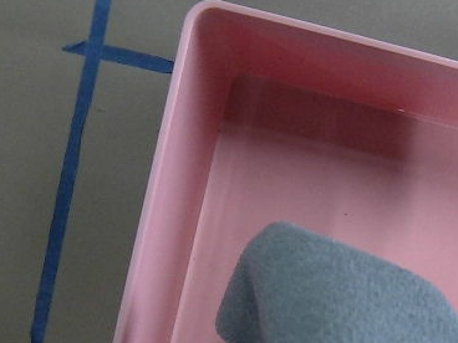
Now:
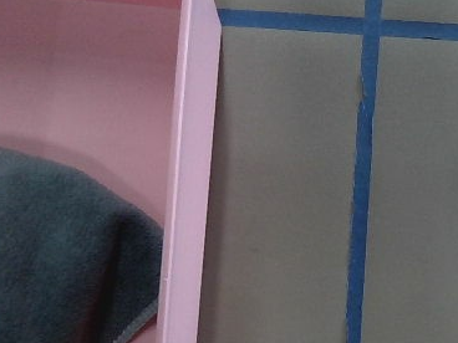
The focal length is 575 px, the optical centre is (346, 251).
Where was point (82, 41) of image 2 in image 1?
[428, 157]
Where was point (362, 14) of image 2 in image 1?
out of view
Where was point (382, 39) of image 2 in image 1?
out of view
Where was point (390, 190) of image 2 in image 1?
out of view
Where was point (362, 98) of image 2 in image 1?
out of view
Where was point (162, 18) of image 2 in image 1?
out of view
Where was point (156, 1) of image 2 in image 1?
out of view
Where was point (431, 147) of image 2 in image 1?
out of view
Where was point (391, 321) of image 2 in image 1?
out of view
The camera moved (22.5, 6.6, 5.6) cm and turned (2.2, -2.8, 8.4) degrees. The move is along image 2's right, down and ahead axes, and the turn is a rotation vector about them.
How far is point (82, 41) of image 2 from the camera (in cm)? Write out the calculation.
In image 1: (428, 157)
Lens distortion: small
Without the rotation = (428, 157) rotated by (-2.2, 2.8, -8.4) degrees = (443, 166)
Shift in x = 443 - 82 = 361 px
Pixels from centre = 443 - 346 = 97 px
Depth = (focal length * move right - pixels from centre * move ahead) / shift = (575 * 22.5 - 97 * 5.6) / 361 = (12937.5 - 543.2) / 361 = 12394.3 / 361 = 34.3 cm
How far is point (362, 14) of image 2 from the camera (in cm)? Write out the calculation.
In image 1: out of view, so can't triangulate
Depth ≈ 34.9 cm
